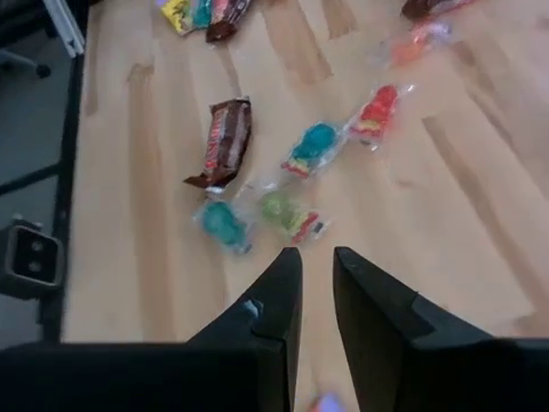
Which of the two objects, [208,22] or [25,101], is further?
[25,101]

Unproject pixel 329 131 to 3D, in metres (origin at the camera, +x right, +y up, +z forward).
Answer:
(0.045, 0.060, 0.299)

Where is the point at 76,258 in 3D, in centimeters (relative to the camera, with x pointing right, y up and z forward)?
(-17.2, -4.5, 33.0)

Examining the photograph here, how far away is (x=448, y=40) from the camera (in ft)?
1.030

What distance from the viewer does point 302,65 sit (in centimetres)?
35.6

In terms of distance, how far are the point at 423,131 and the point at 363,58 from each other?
0.099 m

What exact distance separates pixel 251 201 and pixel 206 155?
0.192 ft

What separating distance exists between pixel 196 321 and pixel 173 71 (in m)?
0.279

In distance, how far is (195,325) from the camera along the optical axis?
10.46 inches

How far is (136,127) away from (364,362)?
366 mm

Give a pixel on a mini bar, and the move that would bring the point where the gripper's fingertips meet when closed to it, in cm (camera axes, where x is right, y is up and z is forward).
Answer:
(221, 144), offset (-5.9, 6.8, 20.2)

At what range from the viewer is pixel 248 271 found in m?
0.272

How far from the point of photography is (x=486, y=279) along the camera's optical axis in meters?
0.219

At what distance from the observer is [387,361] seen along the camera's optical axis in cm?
6.7

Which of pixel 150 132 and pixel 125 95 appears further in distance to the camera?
pixel 125 95

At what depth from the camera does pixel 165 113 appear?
385mm

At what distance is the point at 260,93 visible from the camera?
0.356m

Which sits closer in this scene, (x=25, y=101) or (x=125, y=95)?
(x=125, y=95)
